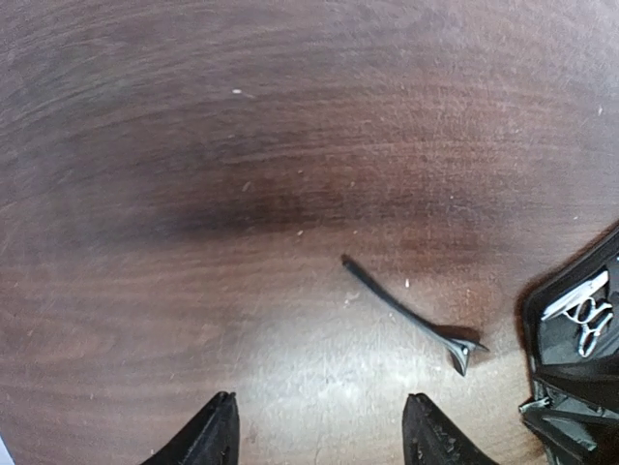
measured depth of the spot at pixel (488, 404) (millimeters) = 209
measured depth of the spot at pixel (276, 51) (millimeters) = 173
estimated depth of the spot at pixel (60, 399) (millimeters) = 171
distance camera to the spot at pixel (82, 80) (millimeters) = 159
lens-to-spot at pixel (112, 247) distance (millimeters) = 171
